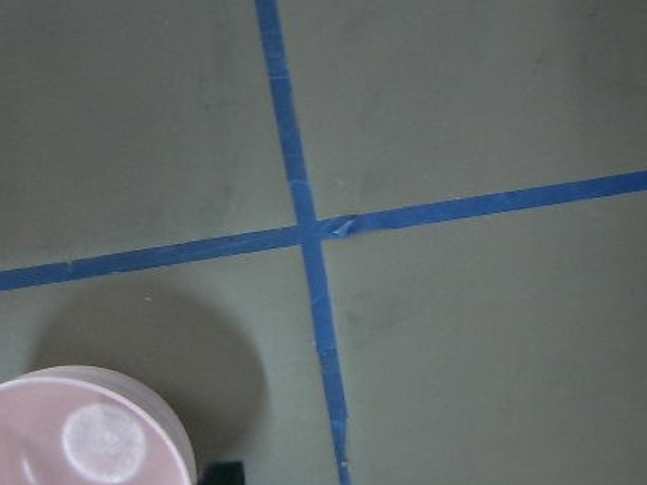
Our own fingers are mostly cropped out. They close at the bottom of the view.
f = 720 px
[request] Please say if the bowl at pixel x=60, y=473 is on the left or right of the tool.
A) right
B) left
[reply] B
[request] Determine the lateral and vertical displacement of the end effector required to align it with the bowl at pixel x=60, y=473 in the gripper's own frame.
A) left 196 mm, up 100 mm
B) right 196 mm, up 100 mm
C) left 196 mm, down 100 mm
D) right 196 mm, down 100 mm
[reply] C
